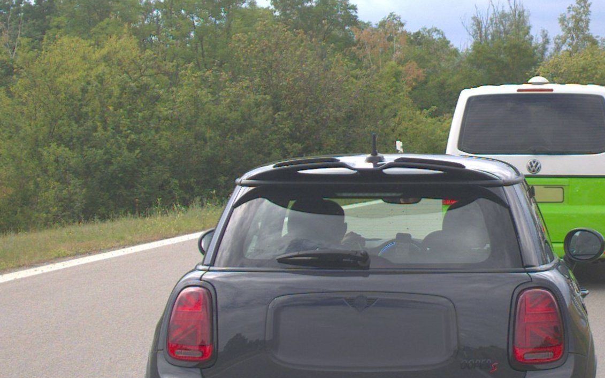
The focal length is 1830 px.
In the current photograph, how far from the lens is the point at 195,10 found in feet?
191

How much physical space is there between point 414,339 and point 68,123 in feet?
122

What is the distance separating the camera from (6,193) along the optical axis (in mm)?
38720

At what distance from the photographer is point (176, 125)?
4254 cm

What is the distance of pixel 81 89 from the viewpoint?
42500mm

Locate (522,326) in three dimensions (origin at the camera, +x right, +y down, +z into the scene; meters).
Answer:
(0.79, 0.49, 6.52)

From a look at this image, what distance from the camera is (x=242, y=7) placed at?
2305 inches

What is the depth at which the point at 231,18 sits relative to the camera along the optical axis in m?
58.5

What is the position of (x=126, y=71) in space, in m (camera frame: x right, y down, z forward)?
(-4.09, -2.73, 42.85)

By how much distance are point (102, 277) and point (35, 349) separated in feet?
20.2

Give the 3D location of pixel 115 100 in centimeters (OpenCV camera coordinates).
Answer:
(-439, -206, 4314)

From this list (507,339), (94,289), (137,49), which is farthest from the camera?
(137,49)

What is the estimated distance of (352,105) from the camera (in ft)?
154

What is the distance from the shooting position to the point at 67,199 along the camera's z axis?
40.3m

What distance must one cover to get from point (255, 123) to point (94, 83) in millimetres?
3880

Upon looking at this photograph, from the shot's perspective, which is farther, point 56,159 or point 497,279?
point 56,159

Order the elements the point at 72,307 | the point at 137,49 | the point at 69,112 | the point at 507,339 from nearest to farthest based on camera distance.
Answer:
1. the point at 507,339
2. the point at 72,307
3. the point at 69,112
4. the point at 137,49

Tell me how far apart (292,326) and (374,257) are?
1592 mm

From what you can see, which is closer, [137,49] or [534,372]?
[534,372]

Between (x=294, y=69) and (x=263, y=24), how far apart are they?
30.8 ft

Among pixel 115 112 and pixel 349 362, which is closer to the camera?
pixel 349 362

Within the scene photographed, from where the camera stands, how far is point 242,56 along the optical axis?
55865mm

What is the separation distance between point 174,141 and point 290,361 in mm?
38467
